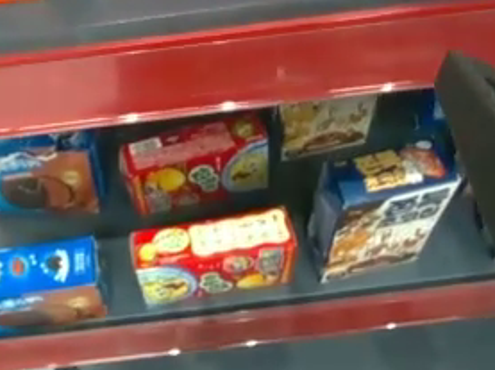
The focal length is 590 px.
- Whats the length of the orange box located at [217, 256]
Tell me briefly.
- Around 146mm long.
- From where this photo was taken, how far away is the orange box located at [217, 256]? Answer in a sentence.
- The orange box located at [217, 256] sits about 527mm away.
